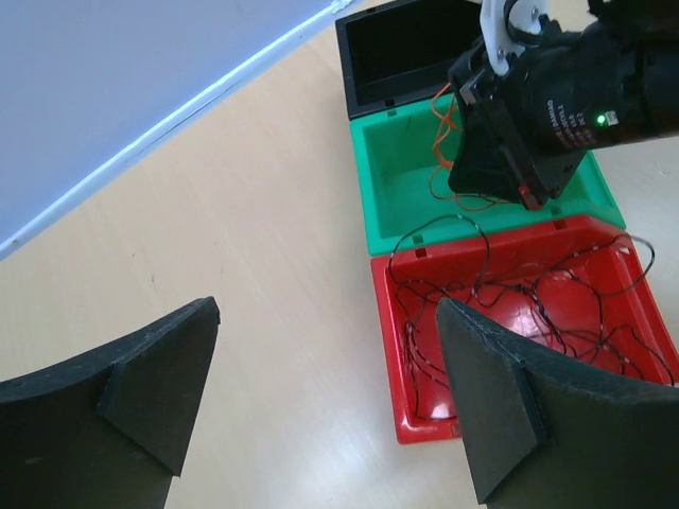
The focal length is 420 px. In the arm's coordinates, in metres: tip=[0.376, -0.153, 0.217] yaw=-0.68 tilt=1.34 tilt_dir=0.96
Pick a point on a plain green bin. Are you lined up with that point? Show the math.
Plain green bin: at (393, 138)
Where the gripper would land if lowered vertically: (387, 367)
Gap right in the picture ≈ 0.013 m
Gap up in the picture ≈ 0.184 m
Picture right, in the arm's axes = (cos(yaw), sin(yaw)) = (cos(-0.68), sin(-0.68)) = (0.778, -0.629)
Picture up, in the arm's axes = (-sin(yaw), cos(yaw)) = (0.629, 0.778)
Move = gap right × picture right + gap up × picture up = 0.013 × (0.778, -0.629) + 0.184 × (0.629, 0.778) = (0.126, 0.135) m
New position = tip + move = (0.376, -0.153) + (0.126, 0.135) = (0.502, -0.018) m
Length of the move = √(0.126² + 0.135²) = 0.185 m
Lined up (within 0.02 m)? 0.185 ≥ 0.02, so no
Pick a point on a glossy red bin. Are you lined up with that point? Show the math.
Glossy red bin: at (522, 253)
Where the gripper would land if lowered vertically: (387, 367)
Gap right in the picture ≈ 0.092 m
Gap up in the picture ≈ 0.071 m
Picture right, in the arm's axes = (cos(yaw), sin(yaw)) = (cos(-0.68), sin(-0.68)) = (0.778, -0.629)
Picture up, in the arm's axes = (-sin(yaw), cos(yaw)) = (0.629, 0.778)
Move = gap right × picture right + gap up × picture up = 0.092 × (0.778, -0.629) + 0.071 × (0.629, 0.778) = (0.116, -0.003) m
New position = tip + move = (0.376, -0.153) + (0.116, -0.003) = (0.492, -0.156) m
Length of the move = √(0.116² + (-0.003)²) = 0.116 m
Lined up (within 0.02 m)? 0.116 ≥ 0.02, so no
